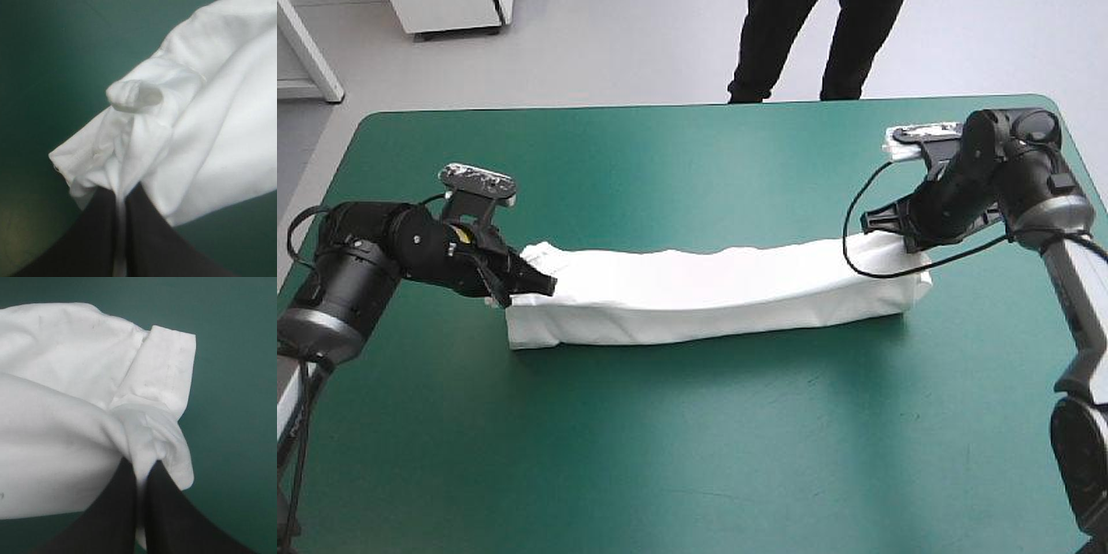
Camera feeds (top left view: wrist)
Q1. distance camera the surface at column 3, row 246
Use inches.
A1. around 10.5 in

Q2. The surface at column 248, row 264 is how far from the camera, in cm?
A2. around 27.6 cm

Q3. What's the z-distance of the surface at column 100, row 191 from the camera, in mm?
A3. around 103 mm

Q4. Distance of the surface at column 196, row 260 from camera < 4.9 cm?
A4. nope

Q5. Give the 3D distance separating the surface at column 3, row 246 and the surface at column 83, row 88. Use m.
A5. around 0.168 m

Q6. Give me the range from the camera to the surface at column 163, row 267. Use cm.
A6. around 6.3 cm

